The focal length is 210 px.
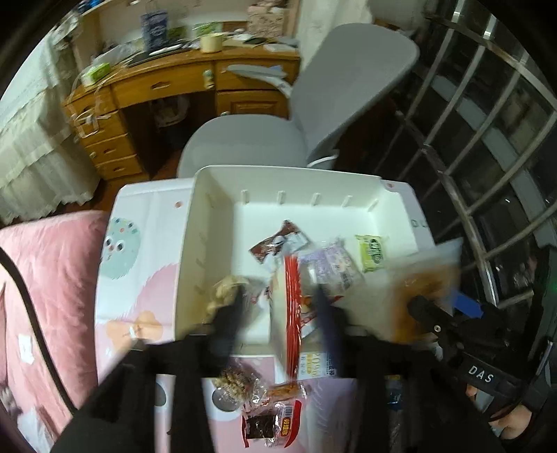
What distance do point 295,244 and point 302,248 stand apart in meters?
0.01

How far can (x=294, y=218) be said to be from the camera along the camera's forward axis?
14.18 inches

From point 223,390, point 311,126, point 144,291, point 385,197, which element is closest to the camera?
point 223,390

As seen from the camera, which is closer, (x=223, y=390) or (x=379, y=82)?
(x=223, y=390)

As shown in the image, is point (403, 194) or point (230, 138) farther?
point (230, 138)

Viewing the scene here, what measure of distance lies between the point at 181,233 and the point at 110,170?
115.0 cm

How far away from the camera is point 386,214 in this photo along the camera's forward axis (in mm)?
335

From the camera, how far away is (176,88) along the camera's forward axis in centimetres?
68.1

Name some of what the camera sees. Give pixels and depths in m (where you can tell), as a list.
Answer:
- flat red-striped packet (289, 314)
- wooden desk (167, 84): 0.647 m

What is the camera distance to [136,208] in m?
0.34

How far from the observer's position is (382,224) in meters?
0.35

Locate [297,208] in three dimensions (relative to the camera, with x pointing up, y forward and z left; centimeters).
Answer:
(4.8, 36.9, -3.4)

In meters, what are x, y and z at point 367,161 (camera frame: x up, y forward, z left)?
(0.303, 0.781, -0.364)

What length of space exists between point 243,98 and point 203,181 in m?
0.73

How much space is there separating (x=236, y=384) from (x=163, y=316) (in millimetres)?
143

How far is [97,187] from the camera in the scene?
1074mm

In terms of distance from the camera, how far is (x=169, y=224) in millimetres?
334

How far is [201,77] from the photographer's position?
665 mm
